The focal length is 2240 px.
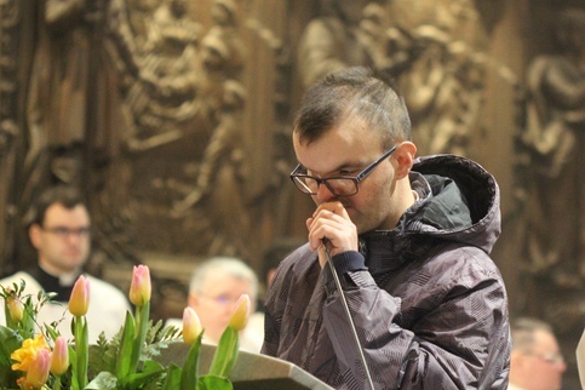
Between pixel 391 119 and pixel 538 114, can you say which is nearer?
pixel 391 119

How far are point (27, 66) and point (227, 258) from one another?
1844mm

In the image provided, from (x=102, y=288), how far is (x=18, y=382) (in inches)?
331

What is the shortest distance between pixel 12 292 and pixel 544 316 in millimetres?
12723

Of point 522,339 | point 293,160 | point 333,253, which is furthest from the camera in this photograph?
point 293,160

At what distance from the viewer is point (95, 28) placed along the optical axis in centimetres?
1373

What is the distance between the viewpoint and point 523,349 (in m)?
12.9

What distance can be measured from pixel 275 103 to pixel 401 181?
397 inches

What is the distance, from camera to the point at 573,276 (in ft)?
54.6

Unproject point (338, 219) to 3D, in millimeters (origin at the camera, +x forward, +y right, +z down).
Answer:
(4561, 94, 51)

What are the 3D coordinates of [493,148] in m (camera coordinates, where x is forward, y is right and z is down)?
(16.41, 1.48, -0.34)

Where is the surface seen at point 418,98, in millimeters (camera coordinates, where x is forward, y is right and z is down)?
(15936, 899, -687)

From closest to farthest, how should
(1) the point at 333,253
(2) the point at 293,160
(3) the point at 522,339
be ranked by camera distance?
(1) the point at 333,253 < (3) the point at 522,339 < (2) the point at 293,160

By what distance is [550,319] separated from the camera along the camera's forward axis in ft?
54.1

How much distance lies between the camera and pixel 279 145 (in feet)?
49.2

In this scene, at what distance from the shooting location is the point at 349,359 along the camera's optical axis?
446 centimetres

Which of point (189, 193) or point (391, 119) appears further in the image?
point (189, 193)

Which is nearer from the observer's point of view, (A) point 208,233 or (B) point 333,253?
(B) point 333,253

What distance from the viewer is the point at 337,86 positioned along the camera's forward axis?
493 centimetres

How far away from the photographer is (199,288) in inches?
476

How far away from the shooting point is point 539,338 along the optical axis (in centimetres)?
1282

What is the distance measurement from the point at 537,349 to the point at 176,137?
2.92m

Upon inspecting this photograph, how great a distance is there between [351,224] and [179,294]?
953 centimetres
